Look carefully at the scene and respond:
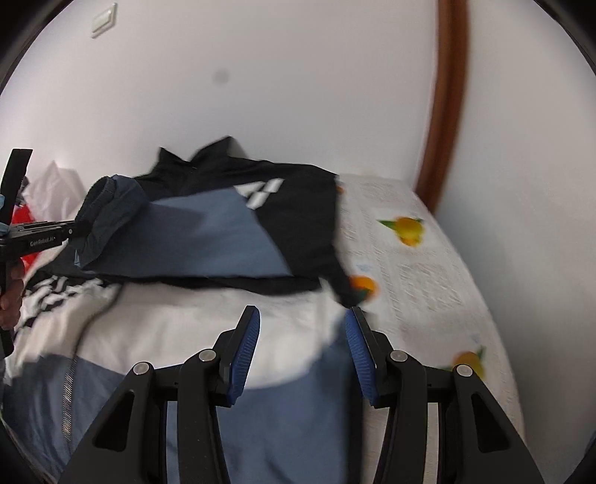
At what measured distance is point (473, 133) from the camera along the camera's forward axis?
330mm

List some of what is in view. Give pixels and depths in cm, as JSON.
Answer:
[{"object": "tablecloth", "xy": [428, 276], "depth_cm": 27.4}]

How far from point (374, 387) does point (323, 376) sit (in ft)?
0.47

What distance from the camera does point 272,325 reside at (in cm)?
23.2

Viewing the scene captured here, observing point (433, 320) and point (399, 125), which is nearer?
point (433, 320)

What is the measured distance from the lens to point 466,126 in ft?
1.12

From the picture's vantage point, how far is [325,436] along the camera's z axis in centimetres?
14.6

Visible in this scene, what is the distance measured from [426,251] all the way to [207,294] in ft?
1.01

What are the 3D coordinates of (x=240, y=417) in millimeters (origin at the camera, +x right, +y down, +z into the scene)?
(-52, 143, 154)

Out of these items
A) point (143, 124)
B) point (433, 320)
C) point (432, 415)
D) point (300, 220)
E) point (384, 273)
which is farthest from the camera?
point (143, 124)

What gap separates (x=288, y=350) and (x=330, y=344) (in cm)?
4.2

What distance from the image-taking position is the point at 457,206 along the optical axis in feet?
1.36

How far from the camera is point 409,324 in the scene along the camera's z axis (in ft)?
0.73

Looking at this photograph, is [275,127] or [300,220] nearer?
[300,220]

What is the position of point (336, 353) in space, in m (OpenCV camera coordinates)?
(0.032, 0.097, 0.200)

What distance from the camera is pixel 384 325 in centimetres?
22.2

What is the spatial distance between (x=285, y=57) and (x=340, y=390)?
530 mm

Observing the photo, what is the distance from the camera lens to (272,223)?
0.31 metres
